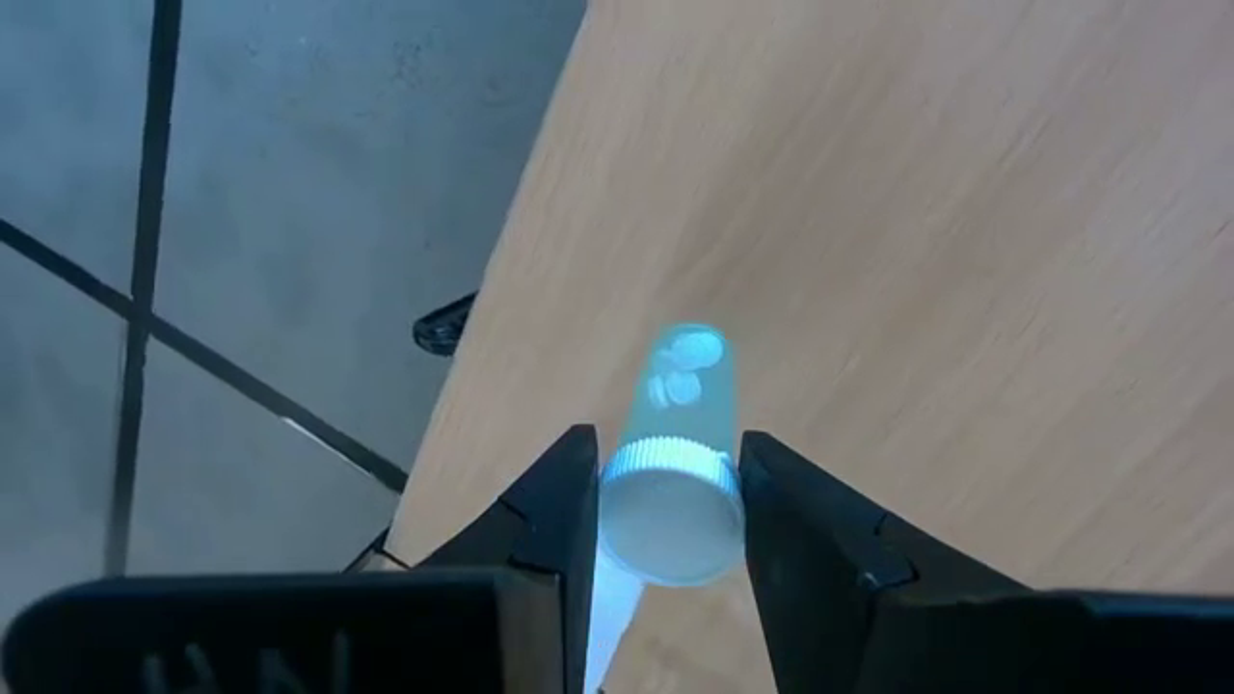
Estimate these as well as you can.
What's the minimum gripper opening that fits around the white-capped medicine bottle at (673, 484)? Measure in centimetres. Roughly is fine.
2 centimeters.
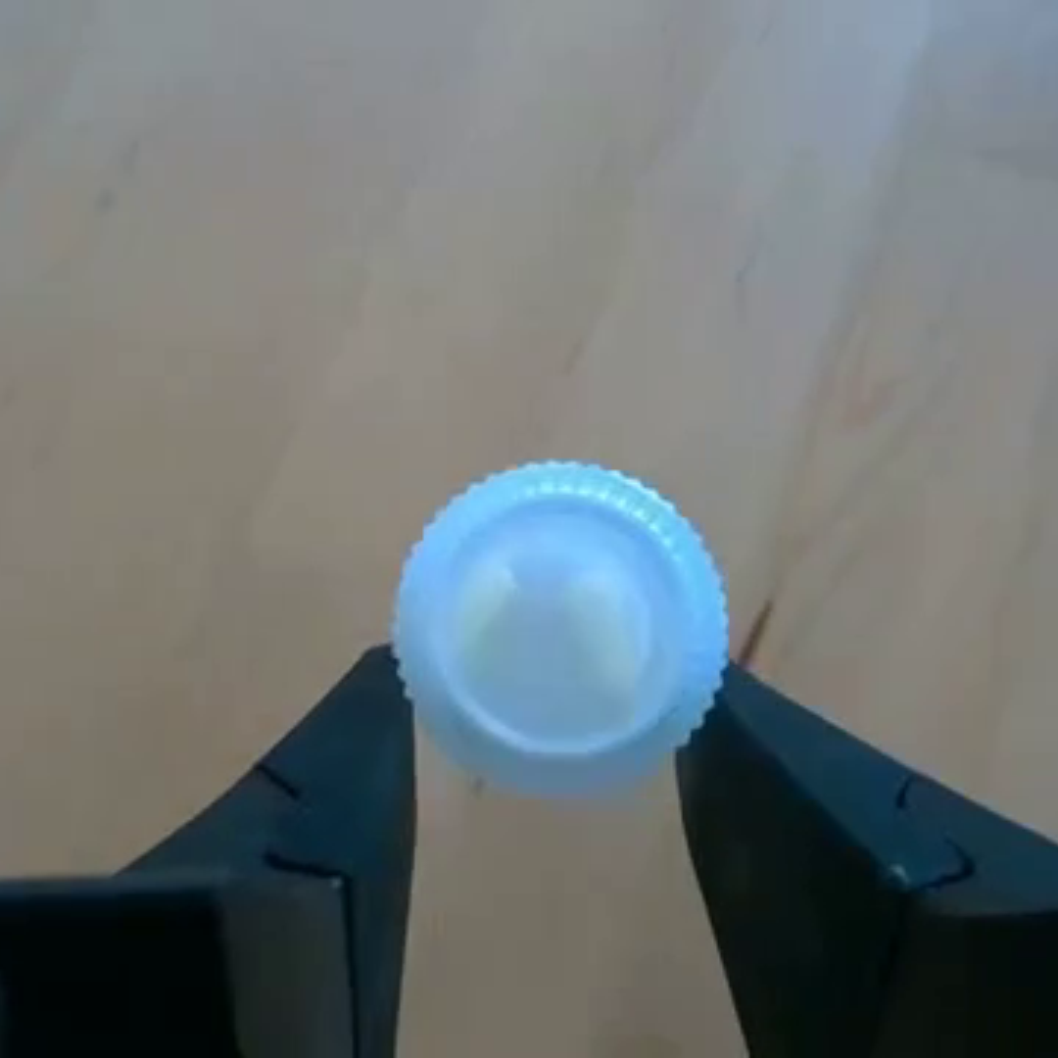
What's the minimum gripper opening that fits around the small white medicine bottle at (556, 624)? Measure in centimetres. Roughly is fine.
3 centimeters.
